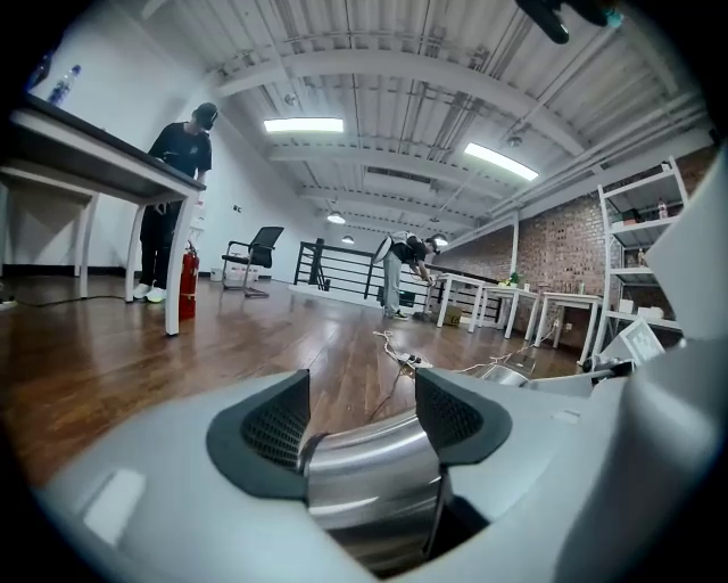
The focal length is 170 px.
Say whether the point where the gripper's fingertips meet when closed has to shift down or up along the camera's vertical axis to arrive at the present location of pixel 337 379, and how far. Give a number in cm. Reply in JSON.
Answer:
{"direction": "down", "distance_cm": 33.9}

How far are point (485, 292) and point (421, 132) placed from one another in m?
3.021

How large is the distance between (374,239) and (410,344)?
535.0 cm

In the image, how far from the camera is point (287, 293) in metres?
2.812

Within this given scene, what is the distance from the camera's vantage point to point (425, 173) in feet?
9.245

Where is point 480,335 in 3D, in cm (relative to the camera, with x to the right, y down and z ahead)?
(164.7, 66.8, 209.5)

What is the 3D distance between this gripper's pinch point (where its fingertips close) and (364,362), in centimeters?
85.7

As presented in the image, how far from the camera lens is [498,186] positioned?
2706mm

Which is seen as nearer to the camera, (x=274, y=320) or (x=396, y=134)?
(x=274, y=320)

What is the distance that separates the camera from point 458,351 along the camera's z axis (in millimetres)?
1313

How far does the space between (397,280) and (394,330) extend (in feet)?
2.806

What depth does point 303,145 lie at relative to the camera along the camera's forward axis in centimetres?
284.2

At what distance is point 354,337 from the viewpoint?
4.209 ft

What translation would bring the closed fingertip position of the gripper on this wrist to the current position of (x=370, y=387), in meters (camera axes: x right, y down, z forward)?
(0.021, 0.366, 0.550)

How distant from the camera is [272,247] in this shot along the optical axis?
6.631 ft

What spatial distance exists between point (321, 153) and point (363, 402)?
393.0 cm

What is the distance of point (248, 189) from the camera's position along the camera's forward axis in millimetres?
2798

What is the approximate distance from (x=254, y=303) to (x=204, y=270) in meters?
1.729

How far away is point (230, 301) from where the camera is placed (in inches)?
57.52

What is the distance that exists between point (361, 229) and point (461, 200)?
11.593ft

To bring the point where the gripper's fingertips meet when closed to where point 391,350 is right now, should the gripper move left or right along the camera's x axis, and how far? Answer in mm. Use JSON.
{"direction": "right", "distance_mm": 189}

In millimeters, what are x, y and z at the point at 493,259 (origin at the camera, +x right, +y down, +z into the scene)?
(3308, -736, 3741)

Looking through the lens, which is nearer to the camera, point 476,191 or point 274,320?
point 274,320

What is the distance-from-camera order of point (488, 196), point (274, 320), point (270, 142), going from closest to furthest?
point (274, 320), point (270, 142), point (488, 196)

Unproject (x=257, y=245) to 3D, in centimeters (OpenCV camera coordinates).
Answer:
(-123.4, -49.7, 179.3)

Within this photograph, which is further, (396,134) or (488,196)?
(488,196)

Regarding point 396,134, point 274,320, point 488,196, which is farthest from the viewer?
point 488,196
